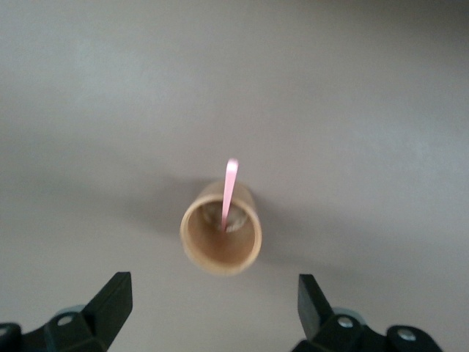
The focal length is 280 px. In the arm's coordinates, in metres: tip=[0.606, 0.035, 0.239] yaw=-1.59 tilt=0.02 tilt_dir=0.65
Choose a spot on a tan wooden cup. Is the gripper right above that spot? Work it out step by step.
Tan wooden cup: at (220, 235)
Going straight down, the gripper lands at: (227, 216)
Error right in the picture ~ -0.011 m
Error up in the picture ~ -0.038 m
Picture right, in the arm's axes = (cos(yaw), sin(yaw)) = (cos(-1.59), sin(-1.59)) = (-0.019, -1.000)
Picture up, in the arm's axes = (-sin(yaw), cos(yaw)) = (1.000, -0.019)
Move = error right * picture right + error up * picture up = -0.011 * (-0.019, -1.000) + (-0.038) * (1.000, -0.019) = (-0.038, 0.012) m
Goal = tip + move = (0.606, 0.035) + (-0.038, 0.012) = (0.568, 0.047) m
Distance to move = sqrt((-0.038)**2 + 0.012**2) = 0.040 m
Lined up (within 0.02 m)? 0.040 >= 0.02, so no
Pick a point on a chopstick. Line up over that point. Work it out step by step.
Chopstick: at (228, 192)
Going straight down, the gripper lands at: (227, 216)
Error right in the picture ~ 0.004 m
Error up in the picture ~ 0.040 m
Picture right, in the arm's axes = (cos(yaw), sin(yaw)) = (cos(-1.59), sin(-1.59)) = (-0.019, -1.000)
Picture up, in the arm's axes = (-sin(yaw), cos(yaw)) = (1.000, -0.019)
Move = error right * picture right + error up * picture up = 0.004 * (-0.019, -1.000) + 0.040 * (1.000, -0.019) = (0.040, -0.005) m
Goal = tip + move = (0.606, 0.035) + (0.040, -0.005) = (0.646, 0.030) m
Distance to move = sqrt(0.040**2 + (-0.005)**2) = 0.040 m
Lined up to begin with (within 0.02 m)? 0.040 >= 0.02, so no
